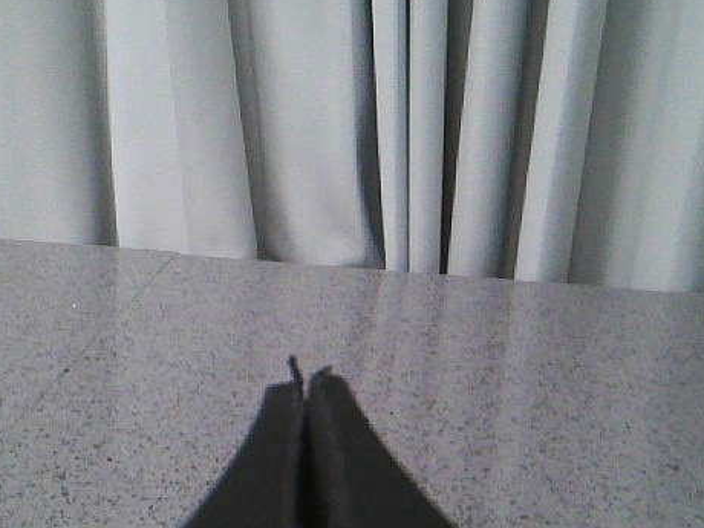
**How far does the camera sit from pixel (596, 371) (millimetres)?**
502

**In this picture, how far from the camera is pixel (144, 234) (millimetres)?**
690

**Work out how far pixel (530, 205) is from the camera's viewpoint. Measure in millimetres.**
664

